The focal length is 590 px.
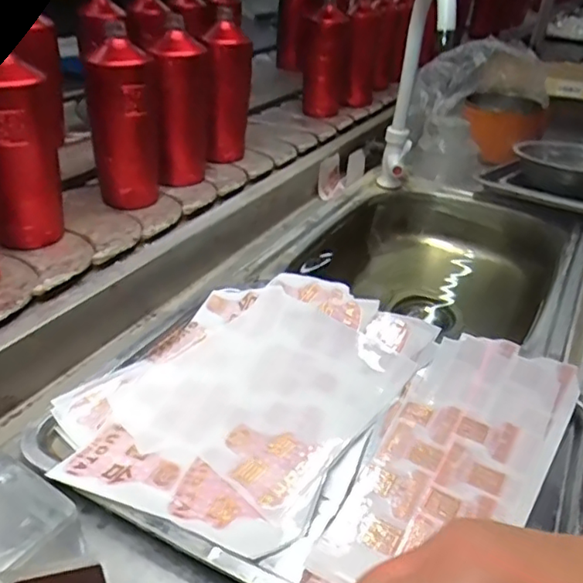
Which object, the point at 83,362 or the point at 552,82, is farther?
the point at 552,82

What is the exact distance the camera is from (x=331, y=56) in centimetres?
118.3

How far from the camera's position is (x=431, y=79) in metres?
1.154

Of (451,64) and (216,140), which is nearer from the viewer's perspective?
(216,140)

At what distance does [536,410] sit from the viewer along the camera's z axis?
50.4 cm

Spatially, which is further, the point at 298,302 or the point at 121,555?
the point at 298,302

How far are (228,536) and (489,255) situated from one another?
628 millimetres

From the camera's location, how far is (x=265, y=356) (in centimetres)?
55.3

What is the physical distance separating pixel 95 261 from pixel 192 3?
752 mm

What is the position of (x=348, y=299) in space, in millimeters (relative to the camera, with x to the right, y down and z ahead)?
(58, 8, 603)

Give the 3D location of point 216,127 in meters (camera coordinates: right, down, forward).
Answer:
(-0.116, -0.252, 0.904)

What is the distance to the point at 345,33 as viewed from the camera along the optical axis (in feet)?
3.881

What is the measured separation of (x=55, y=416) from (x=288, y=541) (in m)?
0.208

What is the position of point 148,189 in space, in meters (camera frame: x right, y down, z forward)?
(-0.188, -0.135, 0.775)

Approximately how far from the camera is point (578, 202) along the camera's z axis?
850 millimetres

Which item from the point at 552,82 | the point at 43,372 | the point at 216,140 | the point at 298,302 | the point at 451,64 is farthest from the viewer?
the point at 552,82

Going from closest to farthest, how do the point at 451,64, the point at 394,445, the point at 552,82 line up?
the point at 394,445 → the point at 451,64 → the point at 552,82

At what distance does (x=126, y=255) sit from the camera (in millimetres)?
678

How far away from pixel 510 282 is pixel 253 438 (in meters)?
0.504

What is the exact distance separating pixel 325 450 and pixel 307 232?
40.5 cm

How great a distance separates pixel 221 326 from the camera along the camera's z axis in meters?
0.589

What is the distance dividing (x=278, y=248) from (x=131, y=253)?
17.9 centimetres

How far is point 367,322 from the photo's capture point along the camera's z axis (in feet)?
1.941
